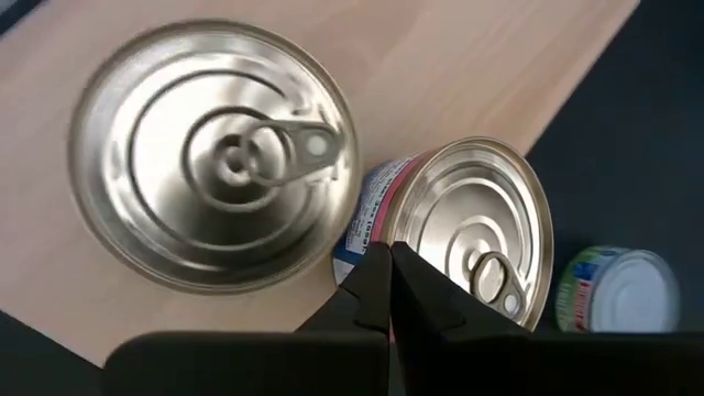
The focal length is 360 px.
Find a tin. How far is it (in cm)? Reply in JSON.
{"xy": [453, 199], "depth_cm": 12.2}
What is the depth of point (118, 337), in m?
0.137
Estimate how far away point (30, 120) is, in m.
0.126
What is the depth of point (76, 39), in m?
0.130
